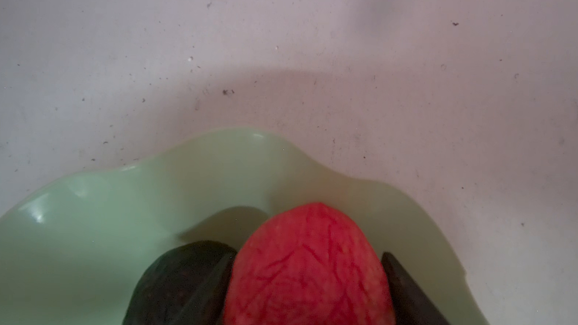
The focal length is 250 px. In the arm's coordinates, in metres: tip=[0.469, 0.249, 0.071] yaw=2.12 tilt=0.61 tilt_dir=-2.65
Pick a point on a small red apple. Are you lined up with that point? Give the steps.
Small red apple: at (309, 296)
Going straight down, the gripper lands at: (301, 266)
Gap right in the image ≈ 0.002 m
Gap up in the image ≈ 0.001 m
Image right, in the arm's axes = (cos(yaw), sin(yaw)) = (cos(2.12), sin(2.12)) = (-0.522, 0.853)
Image up, in the arm's axes = (-sin(yaw), cos(yaw)) = (-0.853, -0.522)
Move = gap right × image right + gap up × image up = 0.002 × (-0.522, 0.853) + 0.001 × (-0.853, -0.522) = (-0.002, 0.001) m
Goal = tip + move = (0.469, 0.249) + (-0.002, 0.001) = (0.467, 0.250) m
Distance to move = √((-0.002)² + 0.001²) = 0.002 m
Lined up (within 0.02 m)? 0.002 < 0.02, so yes
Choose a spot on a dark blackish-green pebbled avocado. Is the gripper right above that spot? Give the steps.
Dark blackish-green pebbled avocado: at (180, 318)
Going straight down, the gripper lands at: (301, 266)
Gap right in the image ≈ -0.032 m
Gap up in the image ≈ -0.001 m
Image right, in the arm's axes = (cos(yaw), sin(yaw)) = (cos(2.12), sin(2.12)) = (-0.522, 0.853)
Image up, in the arm's axes = (-sin(yaw), cos(yaw)) = (-0.853, -0.522)
Move = gap right × image right + gap up × image up = -0.032 × (-0.522, 0.853) + (-0.001) × (-0.853, -0.522) = (0.018, -0.027) m
Goal = tip + move = (0.469, 0.249) + (0.018, -0.027) = (0.487, 0.222) m
Distance to move = √(0.018² + (-0.027)²) = 0.032 m
Lined up (within 0.02 m)? 0.032 ≥ 0.02, so no
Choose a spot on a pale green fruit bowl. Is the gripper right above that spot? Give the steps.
Pale green fruit bowl: at (58, 262)
Going straight down, the gripper lands at: (301, 266)
Gap right in the image ≈ -0.096 m
Gap up in the image ≈ 0.000 m
Image right, in the arm's axes = (cos(yaw), sin(yaw)) = (cos(2.12), sin(2.12)) = (-0.522, 0.853)
Image up, in the arm's axes = (-sin(yaw), cos(yaw)) = (-0.853, -0.522)
Move = gap right × image right + gap up × image up = -0.096 × (-0.522, 0.853) + 0.000 × (-0.853, -0.522) = (0.050, -0.082) m
Goal = tip + move = (0.469, 0.249) + (0.050, -0.082) = (0.519, 0.167) m
Distance to move = √(0.050² + (-0.082)²) = 0.096 m
Lined up (within 0.02 m)? 0.096 ≥ 0.02, so no
